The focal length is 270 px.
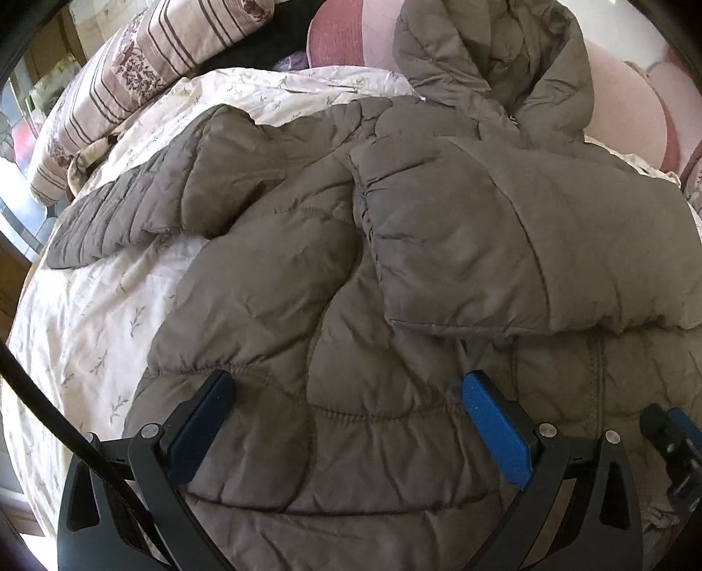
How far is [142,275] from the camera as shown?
0.579ft

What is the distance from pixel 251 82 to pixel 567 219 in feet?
1.52

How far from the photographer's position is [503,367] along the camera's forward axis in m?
0.10

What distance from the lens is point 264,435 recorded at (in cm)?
9.6

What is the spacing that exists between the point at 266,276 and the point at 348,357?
0.06m

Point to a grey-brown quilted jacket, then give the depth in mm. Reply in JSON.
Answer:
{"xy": [334, 272], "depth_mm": 132}

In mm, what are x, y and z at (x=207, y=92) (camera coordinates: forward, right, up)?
(339, -260, 369)

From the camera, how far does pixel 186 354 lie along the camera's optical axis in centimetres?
11.3

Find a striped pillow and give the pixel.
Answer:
[132,74]

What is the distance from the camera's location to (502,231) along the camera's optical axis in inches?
4.10

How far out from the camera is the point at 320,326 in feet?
0.39

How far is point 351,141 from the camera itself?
0.20 meters

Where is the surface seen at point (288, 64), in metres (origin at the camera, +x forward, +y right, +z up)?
(0.350, -0.112, 0.416)

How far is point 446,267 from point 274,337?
79mm

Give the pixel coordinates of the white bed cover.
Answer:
(88, 316)

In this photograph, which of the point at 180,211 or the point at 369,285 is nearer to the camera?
the point at 369,285

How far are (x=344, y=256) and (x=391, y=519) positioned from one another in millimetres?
123

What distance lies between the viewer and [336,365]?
10.9 cm

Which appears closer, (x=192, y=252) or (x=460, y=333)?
(x=460, y=333)

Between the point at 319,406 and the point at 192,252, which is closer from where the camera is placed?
the point at 319,406
